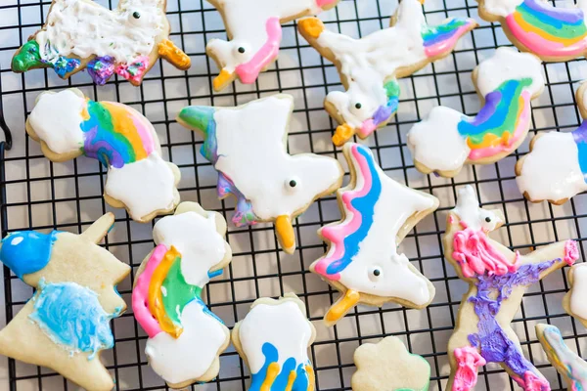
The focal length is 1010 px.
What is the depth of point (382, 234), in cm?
55.3
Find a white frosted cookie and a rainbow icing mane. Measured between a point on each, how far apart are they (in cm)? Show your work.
White frosted cookie: pixel (373, 240), depth ≈ 55.2 cm
Rainbow icing mane: pixel (357, 220), depth ≈ 55.4 cm
Gap in the image plane ≈ 1.4 cm
Depth gap = 55.4 − 55.2 = 0.2 cm
Total distance = √(gap in the image plane² + depth gap²) = √(1.4² + 0.2²) = 1.4 cm
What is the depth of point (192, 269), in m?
0.543
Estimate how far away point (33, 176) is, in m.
0.578
